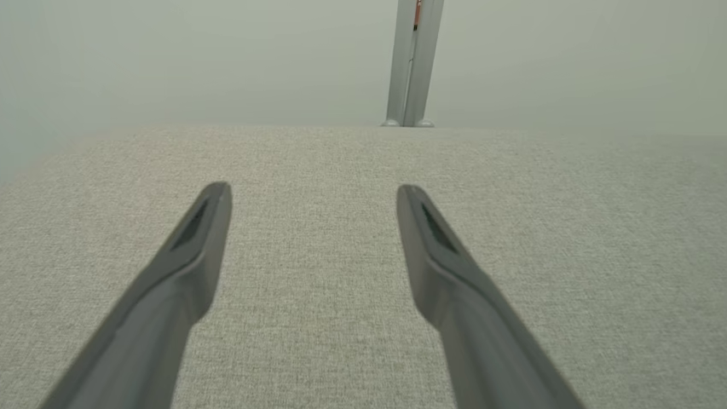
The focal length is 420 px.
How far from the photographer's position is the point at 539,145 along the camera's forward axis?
1.488 feet

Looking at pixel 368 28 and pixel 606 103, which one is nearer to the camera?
pixel 368 28

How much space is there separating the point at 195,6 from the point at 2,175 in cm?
55.6

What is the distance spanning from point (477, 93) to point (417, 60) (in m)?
0.136

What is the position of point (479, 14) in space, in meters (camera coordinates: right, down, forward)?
(0.200, -0.327, 0.722)

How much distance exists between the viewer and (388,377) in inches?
8.62

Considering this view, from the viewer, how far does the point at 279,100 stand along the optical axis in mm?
759

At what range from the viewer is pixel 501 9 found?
72.1 cm

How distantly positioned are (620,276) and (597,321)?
0.048 m

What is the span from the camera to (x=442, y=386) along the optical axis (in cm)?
21.9

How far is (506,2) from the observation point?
71.6 centimetres

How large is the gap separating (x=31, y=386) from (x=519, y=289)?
27.7 centimetres

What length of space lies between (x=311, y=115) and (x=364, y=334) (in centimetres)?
60.6

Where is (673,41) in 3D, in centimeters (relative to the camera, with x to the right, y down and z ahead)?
(55.9, -29.6, 79.2)

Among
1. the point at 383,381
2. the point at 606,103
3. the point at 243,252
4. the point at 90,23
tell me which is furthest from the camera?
the point at 606,103

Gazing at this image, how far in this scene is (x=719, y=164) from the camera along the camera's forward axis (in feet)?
1.470

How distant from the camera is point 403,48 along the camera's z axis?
73.9cm

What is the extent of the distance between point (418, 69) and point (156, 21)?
47.4 cm

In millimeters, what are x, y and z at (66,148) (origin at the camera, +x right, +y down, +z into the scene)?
(-324, -60, 407)

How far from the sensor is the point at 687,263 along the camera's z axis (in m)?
0.306

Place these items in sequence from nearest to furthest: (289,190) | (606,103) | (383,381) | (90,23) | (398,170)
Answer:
(383,381)
(289,190)
(398,170)
(90,23)
(606,103)

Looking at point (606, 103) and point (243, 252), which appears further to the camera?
point (606, 103)

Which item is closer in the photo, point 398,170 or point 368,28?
point 398,170
